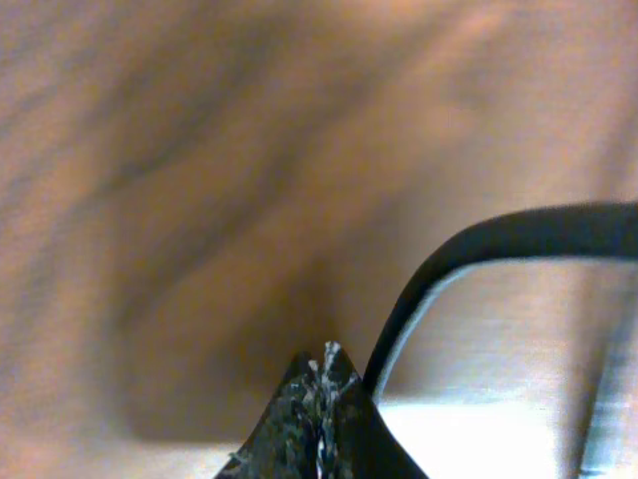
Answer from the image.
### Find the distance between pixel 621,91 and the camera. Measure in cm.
10.0 cm.

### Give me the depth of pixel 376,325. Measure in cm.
10.1 cm.

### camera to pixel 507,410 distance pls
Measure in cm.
10.3 cm.

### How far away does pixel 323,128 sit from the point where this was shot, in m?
0.098 m.

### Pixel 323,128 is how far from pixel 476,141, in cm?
3.5 cm.

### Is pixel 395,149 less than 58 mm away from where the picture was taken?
No.

